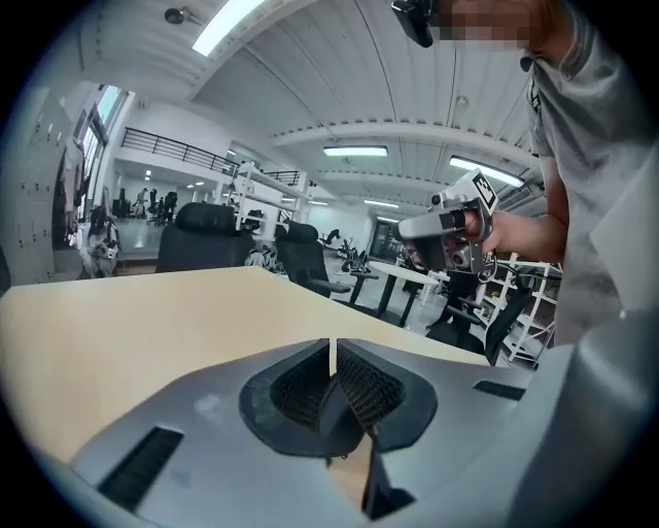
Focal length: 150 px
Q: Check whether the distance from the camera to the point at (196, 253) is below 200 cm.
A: Yes
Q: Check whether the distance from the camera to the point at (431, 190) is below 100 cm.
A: No
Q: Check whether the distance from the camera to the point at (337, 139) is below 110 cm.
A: No
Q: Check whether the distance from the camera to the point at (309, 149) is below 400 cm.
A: Yes
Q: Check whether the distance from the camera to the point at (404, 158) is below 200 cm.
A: No
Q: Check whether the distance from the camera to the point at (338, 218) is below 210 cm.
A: No
